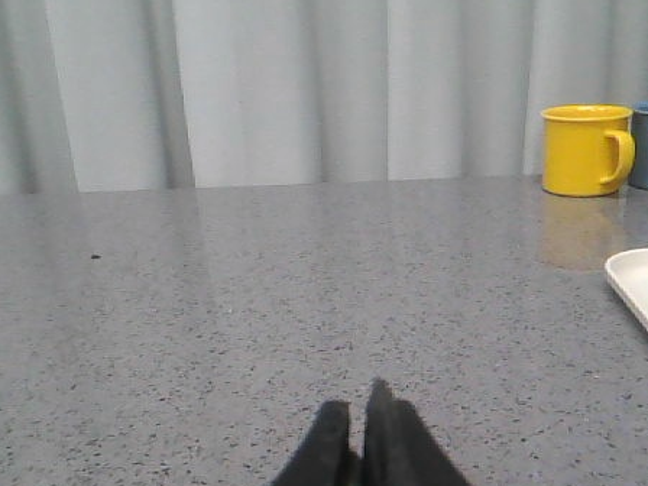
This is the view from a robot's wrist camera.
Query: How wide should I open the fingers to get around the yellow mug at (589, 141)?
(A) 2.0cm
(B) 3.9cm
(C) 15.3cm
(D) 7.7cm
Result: (D)
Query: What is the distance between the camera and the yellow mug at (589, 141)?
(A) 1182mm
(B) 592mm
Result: (B)
